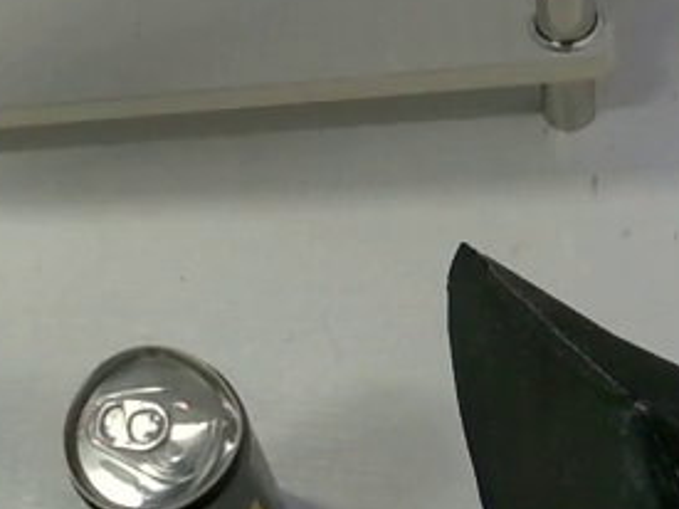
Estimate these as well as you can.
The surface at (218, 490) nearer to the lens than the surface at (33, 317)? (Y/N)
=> Y
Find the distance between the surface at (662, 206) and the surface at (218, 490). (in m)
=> 0.264
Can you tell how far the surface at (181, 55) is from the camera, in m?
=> 0.480
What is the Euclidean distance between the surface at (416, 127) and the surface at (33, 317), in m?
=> 0.224
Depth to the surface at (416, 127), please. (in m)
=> 0.509
